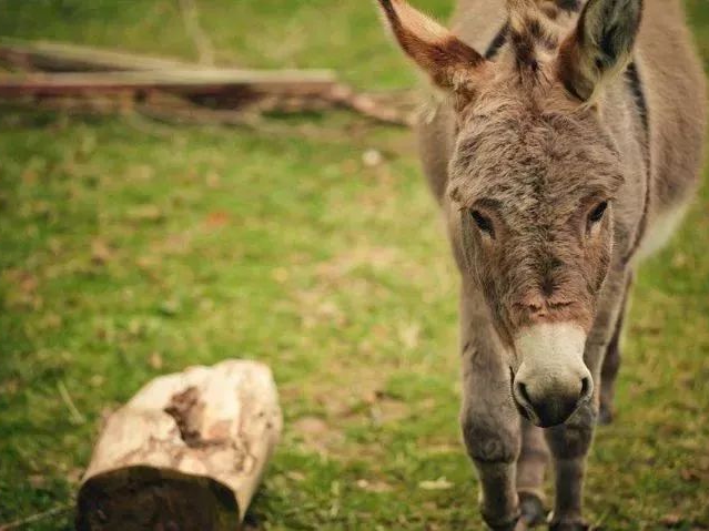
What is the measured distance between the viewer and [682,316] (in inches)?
371

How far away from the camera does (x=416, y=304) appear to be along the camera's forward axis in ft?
32.4

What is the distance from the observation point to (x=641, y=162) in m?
5.34

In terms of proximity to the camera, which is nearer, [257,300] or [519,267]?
[519,267]

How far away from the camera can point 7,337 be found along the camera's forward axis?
29.7 feet

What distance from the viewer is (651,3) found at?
7.64 meters

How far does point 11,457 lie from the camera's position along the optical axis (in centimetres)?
737

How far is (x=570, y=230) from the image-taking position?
13.6 feet

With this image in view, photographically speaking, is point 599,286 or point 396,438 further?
point 396,438

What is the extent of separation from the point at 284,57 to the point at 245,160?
3600 mm

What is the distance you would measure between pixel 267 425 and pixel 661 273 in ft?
14.4

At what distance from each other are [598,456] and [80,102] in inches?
328

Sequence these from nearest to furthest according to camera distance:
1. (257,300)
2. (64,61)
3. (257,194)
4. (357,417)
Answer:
(357,417) → (257,300) → (257,194) → (64,61)

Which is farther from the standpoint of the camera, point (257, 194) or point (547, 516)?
point (257, 194)

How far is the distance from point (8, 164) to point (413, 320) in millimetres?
4589

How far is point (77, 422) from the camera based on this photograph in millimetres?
7841

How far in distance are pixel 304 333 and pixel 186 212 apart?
275 centimetres

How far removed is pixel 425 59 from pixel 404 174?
819cm

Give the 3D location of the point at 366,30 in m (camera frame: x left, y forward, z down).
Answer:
(-0.14, 18.03, -2.68)

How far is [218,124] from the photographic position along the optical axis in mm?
14336

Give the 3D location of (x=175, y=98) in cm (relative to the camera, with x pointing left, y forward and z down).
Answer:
(165, 1464, -155)

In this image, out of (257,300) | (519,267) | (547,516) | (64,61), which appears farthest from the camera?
(64,61)

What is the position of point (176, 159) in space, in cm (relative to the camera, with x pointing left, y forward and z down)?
(148, 1321, -89)
